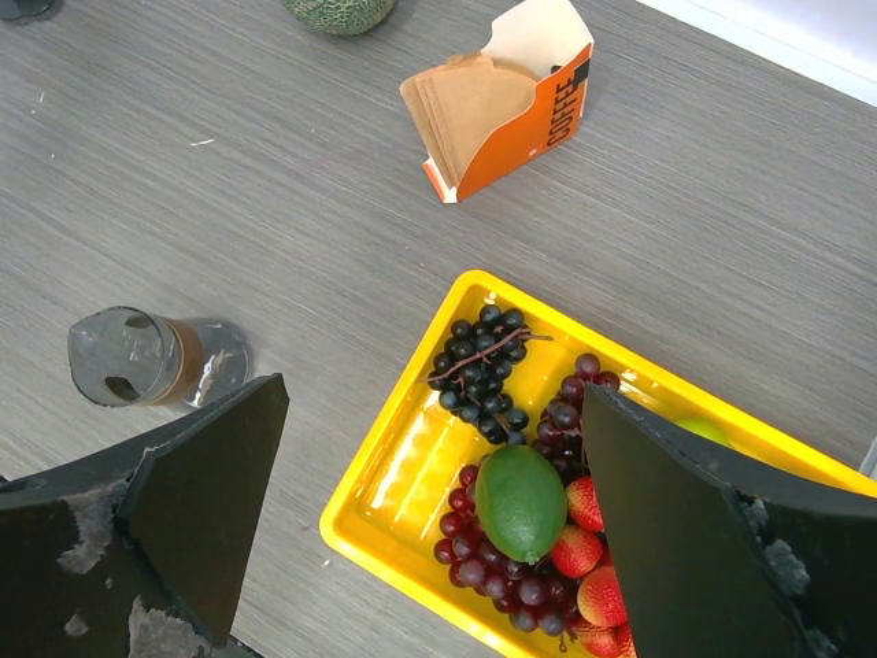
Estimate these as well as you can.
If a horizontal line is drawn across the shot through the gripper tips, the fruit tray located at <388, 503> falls below it.
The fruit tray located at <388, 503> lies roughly 35 centimetres from the fingertips.
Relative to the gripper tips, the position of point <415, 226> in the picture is higher.
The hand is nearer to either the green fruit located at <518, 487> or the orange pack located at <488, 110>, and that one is the green fruit.
